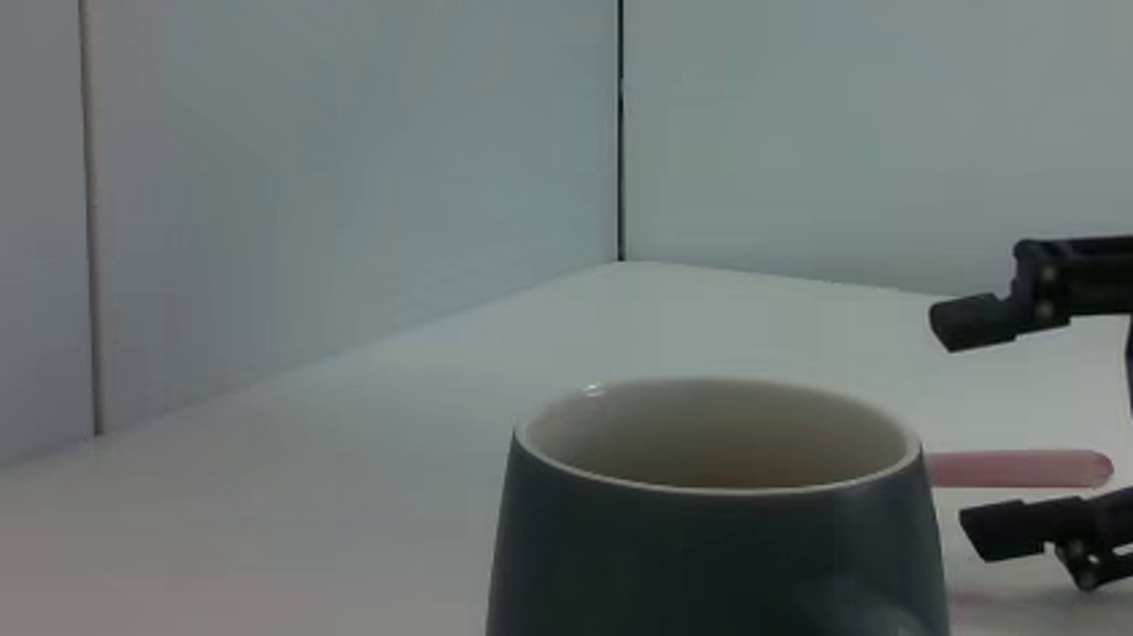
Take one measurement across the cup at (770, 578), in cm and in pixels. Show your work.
Physical size ≈ 8.1 cm
Endpoints: (495, 578), (942, 578)
Apparent size = 942 - 495 = 447 px
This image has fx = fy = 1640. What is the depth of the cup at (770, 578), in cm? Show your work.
Distance = focal length × physical size / apparent size = 1640 × 8.1 / 447 = 29.7 cm
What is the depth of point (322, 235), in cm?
73.7
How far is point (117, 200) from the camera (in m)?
0.63
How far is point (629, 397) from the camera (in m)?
0.35
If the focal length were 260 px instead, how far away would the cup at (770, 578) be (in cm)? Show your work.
Distance = focal length × physical size / apparent size = 260 × 8.1 / 447 = 4.7 cm
